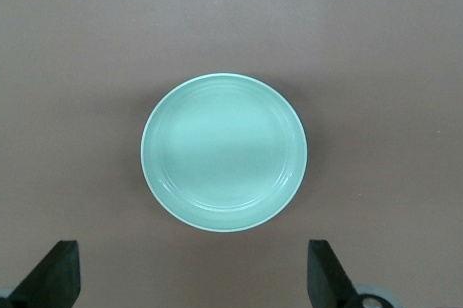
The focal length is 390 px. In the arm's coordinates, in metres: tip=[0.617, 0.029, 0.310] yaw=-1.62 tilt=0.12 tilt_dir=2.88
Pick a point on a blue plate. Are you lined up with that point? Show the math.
Blue plate: pixel (223, 145)
Where the gripper would land: (217, 100)
Offset right in the picture ≈ 0.007 m
Offset up in the picture ≈ -0.057 m
Picture right, in the arm's axes = (cos(yaw), sin(yaw)) = (cos(-1.62), sin(-1.62)) = (-0.049, -0.999)
Picture up, in the arm's axes = (-sin(yaw), cos(yaw)) = (0.999, -0.049)
Move = offset right × picture right + offset up × picture up = 0.007 × (-0.049, -0.999) + (-0.057) × (0.999, -0.049) = (-0.057, -0.004) m
Goal = tip + move = (0.617, 0.029) + (-0.057, -0.004) = (0.560, 0.025) m
Distance to move = √((-0.057)² + (-0.004)²) = 0.057 m
Lined up (within 0.02 m)? 0.057 ≥ 0.02, so no
